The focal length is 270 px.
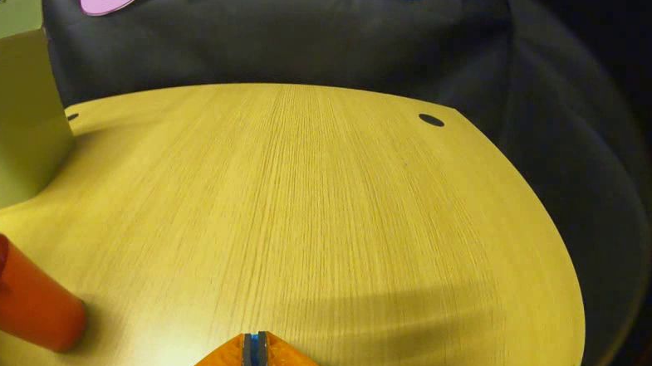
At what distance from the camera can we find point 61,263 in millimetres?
156

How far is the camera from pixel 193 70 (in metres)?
0.71

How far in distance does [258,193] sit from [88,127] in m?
0.48

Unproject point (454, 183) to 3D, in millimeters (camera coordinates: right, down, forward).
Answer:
(180, -10, 353)

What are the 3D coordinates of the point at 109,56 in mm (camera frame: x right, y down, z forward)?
(-626, -543, 603)

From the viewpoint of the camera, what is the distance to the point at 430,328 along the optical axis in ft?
0.57

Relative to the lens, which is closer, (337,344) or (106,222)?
(337,344)

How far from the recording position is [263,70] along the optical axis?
0.73 metres

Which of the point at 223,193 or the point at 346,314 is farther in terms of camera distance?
the point at 223,193

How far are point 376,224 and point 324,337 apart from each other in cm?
13.3

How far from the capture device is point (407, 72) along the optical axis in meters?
0.74

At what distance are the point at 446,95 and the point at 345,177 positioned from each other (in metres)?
0.68

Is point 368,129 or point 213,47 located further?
point 213,47

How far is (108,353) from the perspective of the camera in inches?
4.18

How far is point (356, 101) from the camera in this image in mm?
577

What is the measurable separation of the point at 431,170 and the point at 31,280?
0.44 meters

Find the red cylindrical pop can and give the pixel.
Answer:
[13,296]

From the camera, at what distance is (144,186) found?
0.26 m
